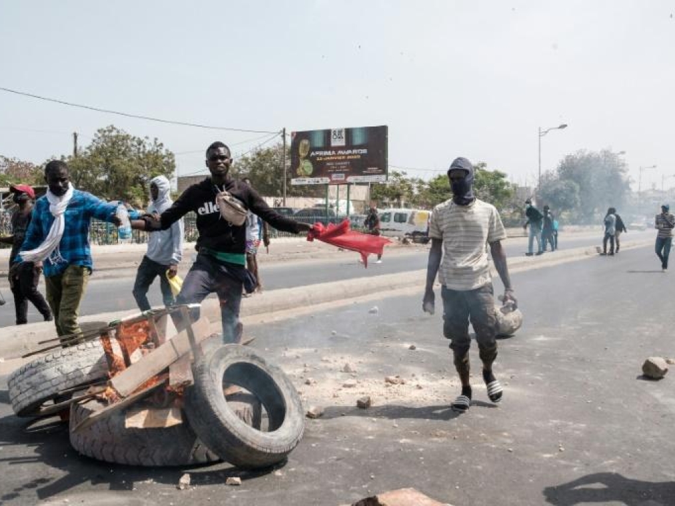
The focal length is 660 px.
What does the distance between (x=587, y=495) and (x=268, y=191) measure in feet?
165

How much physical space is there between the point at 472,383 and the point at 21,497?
11.5 ft

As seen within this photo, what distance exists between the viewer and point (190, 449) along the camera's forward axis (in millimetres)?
3544

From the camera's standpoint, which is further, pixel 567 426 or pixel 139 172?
pixel 139 172

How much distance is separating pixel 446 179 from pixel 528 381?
4345cm

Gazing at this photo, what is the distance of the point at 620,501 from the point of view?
3252 millimetres

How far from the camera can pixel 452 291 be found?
4810mm

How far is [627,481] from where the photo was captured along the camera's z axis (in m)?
3.47

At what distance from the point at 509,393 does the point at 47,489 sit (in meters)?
3.40

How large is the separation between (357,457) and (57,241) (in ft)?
8.85

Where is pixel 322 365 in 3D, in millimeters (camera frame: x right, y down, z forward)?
(-133, 1022, 6027)

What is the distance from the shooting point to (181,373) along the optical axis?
3606mm

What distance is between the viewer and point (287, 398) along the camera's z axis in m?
4.03

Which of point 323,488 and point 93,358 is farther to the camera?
point 93,358

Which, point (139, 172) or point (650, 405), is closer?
point (650, 405)

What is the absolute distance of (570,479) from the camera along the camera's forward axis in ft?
11.4

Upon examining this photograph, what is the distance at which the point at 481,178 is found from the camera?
4833 centimetres

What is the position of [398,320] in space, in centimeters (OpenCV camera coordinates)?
(80, 89, 876)

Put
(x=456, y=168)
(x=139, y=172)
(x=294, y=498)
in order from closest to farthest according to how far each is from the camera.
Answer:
1. (x=294, y=498)
2. (x=456, y=168)
3. (x=139, y=172)

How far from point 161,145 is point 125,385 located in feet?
121

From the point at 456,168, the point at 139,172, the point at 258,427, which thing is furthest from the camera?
the point at 139,172

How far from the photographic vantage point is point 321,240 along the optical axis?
201 inches

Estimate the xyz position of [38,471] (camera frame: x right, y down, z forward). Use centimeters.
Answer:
(-157, 115, 348)
